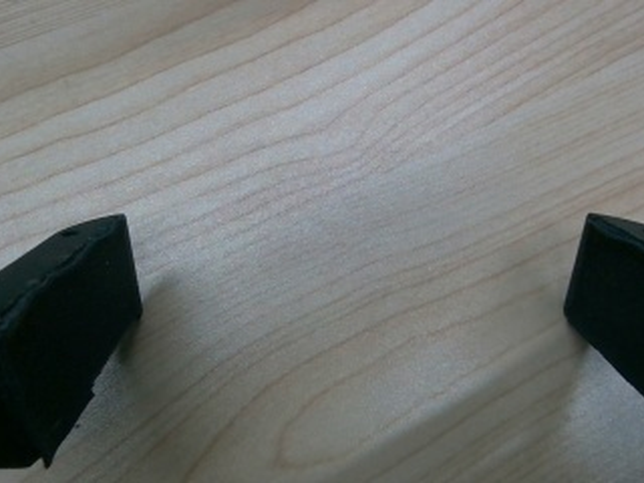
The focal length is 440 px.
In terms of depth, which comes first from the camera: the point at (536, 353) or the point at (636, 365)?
The point at (636, 365).
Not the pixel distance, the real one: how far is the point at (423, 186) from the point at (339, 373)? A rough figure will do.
5 centimetres.
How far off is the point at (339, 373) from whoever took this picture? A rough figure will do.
10 centimetres.
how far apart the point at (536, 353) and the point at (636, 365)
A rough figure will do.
3 centimetres.
